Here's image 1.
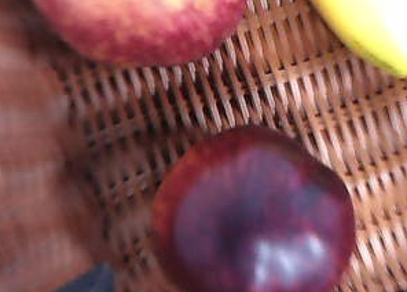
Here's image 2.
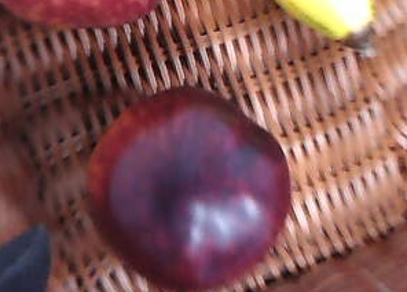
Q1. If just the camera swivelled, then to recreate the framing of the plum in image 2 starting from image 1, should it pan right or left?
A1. Right

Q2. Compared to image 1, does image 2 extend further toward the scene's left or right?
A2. Right

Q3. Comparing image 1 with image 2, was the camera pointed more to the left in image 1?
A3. Yes

